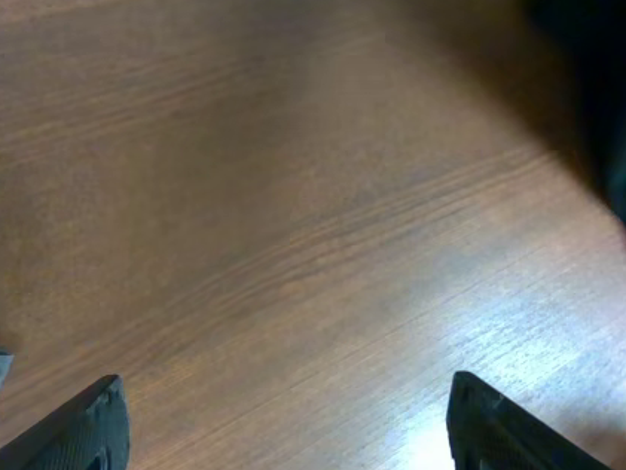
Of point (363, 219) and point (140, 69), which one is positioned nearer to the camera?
point (140, 69)

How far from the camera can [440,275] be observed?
1.432ft

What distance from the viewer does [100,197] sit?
344mm

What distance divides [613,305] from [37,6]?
59.1 cm

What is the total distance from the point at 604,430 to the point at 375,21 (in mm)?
448

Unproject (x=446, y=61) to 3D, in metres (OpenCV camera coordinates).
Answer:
(0.134, -0.174, 0.488)

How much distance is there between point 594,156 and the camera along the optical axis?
537 millimetres

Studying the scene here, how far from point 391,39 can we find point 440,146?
0.114m

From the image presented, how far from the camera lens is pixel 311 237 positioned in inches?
15.69

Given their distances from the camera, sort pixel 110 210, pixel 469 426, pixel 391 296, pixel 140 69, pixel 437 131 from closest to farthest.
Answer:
pixel 469 426 < pixel 110 210 < pixel 140 69 < pixel 391 296 < pixel 437 131

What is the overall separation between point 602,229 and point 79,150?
0.511 meters

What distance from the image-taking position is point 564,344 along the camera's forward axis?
1.549ft

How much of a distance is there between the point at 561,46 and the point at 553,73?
0.040 meters

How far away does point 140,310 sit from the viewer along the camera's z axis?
34.0cm

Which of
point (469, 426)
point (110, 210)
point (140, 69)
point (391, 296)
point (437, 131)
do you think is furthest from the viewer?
point (437, 131)

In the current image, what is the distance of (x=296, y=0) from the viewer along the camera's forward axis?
1.433 ft

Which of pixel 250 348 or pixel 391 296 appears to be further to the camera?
pixel 391 296

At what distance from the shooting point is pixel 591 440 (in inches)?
18.16

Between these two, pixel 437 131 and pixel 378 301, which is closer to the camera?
pixel 378 301

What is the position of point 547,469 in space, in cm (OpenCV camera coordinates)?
(3.0, 3.0, 6.3)

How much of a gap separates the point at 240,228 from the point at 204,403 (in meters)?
0.132

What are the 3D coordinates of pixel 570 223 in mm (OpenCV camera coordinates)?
(264, -11, 505)

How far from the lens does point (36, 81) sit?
34.3cm
